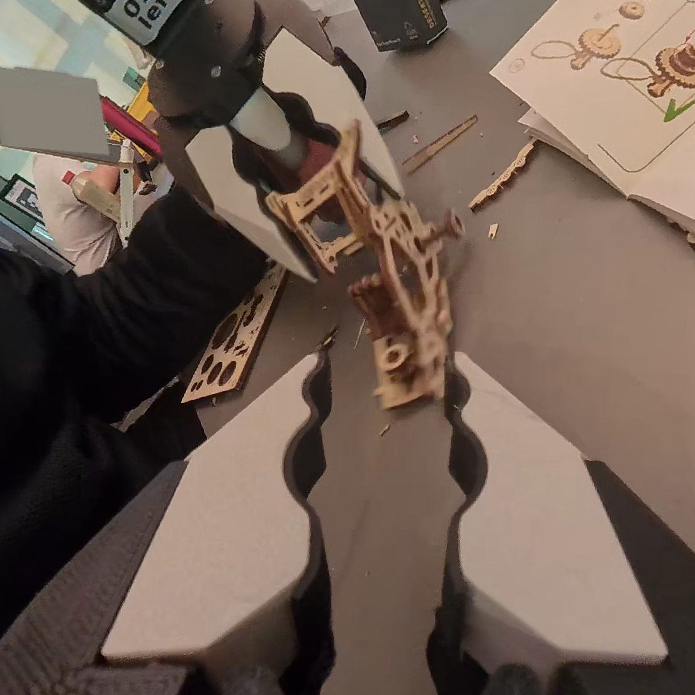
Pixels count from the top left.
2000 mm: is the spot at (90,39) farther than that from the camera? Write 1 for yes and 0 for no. 1
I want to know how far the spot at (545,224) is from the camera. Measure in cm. ~21.1 cm
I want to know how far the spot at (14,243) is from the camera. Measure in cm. ~183.5 cm
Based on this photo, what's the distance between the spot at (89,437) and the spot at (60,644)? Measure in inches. ~12.7 in
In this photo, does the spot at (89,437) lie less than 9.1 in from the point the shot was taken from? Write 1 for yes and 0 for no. 0
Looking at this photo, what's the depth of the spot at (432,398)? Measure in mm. ~208 mm
